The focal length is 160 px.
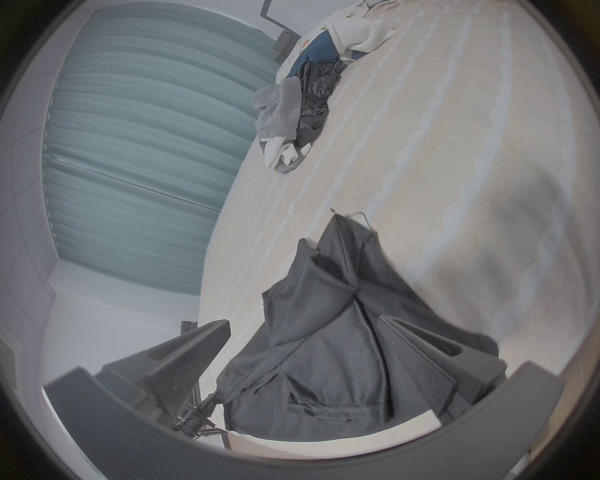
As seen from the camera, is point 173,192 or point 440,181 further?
point 173,192

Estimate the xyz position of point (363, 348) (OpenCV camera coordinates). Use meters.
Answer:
(0.057, 0.098, 0.124)

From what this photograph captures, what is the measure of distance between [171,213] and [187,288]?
51.70 inches

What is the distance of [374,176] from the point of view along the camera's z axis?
17.3 centimetres

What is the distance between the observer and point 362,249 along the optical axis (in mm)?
157

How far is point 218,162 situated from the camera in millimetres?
1321

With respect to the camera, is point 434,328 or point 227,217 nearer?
point 434,328

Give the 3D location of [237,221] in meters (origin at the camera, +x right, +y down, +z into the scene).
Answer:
(-0.270, -0.082, 0.671)

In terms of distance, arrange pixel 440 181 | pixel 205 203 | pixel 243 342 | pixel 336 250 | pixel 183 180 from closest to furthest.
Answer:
1. pixel 440 181
2. pixel 336 250
3. pixel 243 342
4. pixel 183 180
5. pixel 205 203

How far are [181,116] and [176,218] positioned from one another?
101.7cm

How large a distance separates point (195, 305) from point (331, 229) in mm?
2827

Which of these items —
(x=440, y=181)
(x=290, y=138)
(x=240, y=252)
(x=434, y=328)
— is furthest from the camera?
(x=240, y=252)

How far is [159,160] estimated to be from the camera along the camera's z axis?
109.3 centimetres

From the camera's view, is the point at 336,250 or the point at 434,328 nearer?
the point at 434,328

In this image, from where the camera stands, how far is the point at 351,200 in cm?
19.4

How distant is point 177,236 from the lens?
62.97 inches

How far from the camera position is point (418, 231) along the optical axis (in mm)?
122

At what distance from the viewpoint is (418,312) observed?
97 mm

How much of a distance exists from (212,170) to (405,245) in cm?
166.2

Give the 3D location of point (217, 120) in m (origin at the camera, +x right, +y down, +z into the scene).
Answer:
(-0.705, -1.021, 1.102)

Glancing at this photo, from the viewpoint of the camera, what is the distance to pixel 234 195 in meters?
0.953

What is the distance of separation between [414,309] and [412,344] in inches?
2.33

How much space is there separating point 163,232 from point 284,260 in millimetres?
1951
